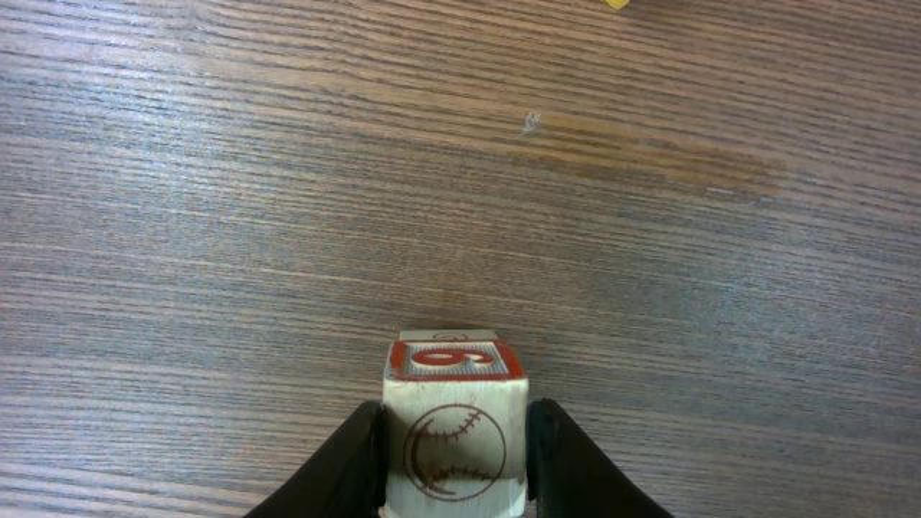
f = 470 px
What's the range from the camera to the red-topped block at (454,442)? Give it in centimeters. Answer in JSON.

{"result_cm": 9.2}

